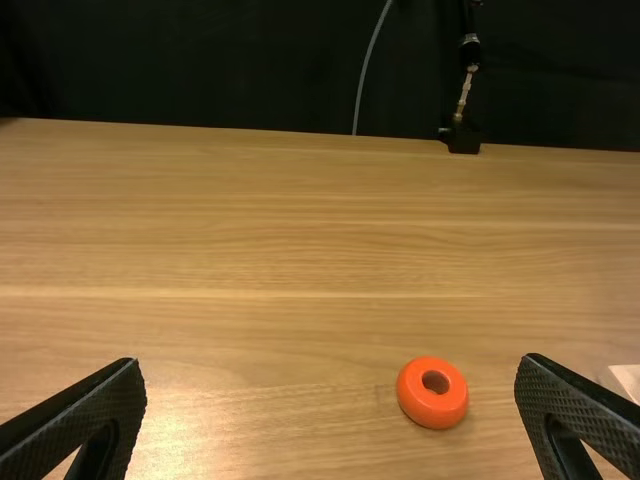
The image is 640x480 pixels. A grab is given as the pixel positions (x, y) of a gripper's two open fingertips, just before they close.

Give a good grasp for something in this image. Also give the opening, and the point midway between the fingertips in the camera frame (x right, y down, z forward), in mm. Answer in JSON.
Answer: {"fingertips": [[381, 373], [480, 427]], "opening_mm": 65, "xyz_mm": [65, 100, 241]}

